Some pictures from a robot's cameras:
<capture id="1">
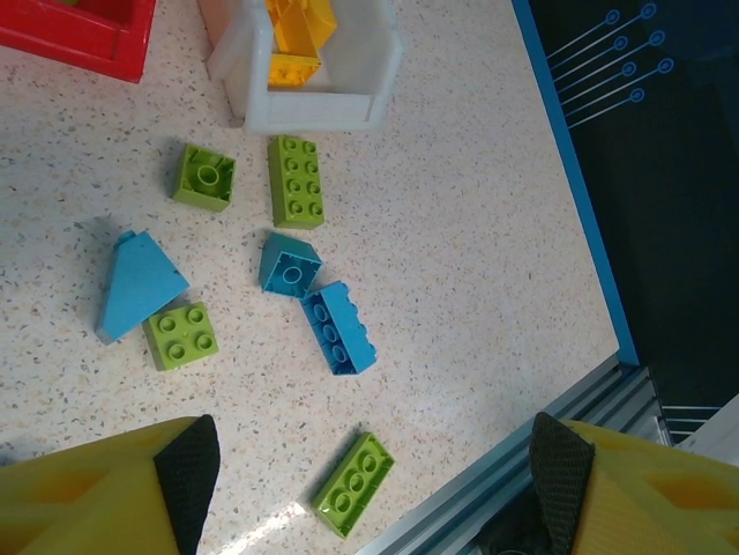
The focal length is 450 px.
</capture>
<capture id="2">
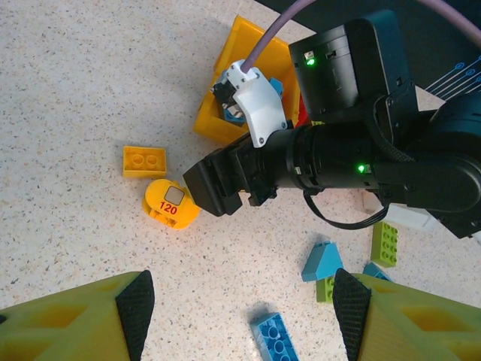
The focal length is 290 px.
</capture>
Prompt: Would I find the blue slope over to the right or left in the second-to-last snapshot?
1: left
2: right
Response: 1

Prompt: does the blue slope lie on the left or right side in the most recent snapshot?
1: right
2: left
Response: 1

